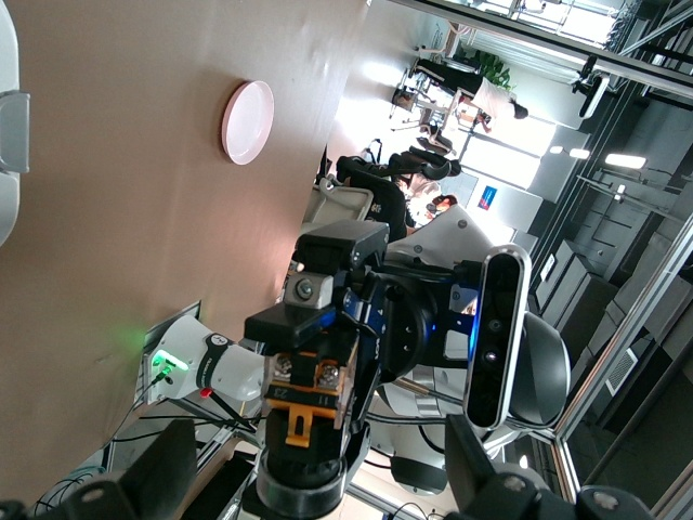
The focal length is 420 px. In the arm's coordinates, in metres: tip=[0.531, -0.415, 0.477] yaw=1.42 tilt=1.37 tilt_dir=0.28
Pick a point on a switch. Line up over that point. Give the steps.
Switch: pixel (309, 406)
Spot straight below the gripper: (323, 423)
Gap right in the picture: about 0.002 m
Gap up in the picture: about 0.024 m
Picture right, in the arm's axes = (cos(yaw), sin(yaw)) = (cos(1.42), sin(1.42)) = (0.150, 0.989)
Picture up, in the arm's axes = (-sin(yaw), cos(yaw)) = (-0.989, 0.150)
Move = gap right * picture right + gap up * picture up = 0.002 * (0.150, 0.989) + 0.024 * (-0.989, 0.150) = (-0.023, 0.006) m
New position = tip + move = (0.531, -0.415) + (-0.023, 0.006) = (0.508, -0.409) m
Length of the move = sqrt((-0.023)^2 + 0.006^2) = 0.024 m
Lined up before moving (within 0.02 m)? 0.024 >= 0.02, so no
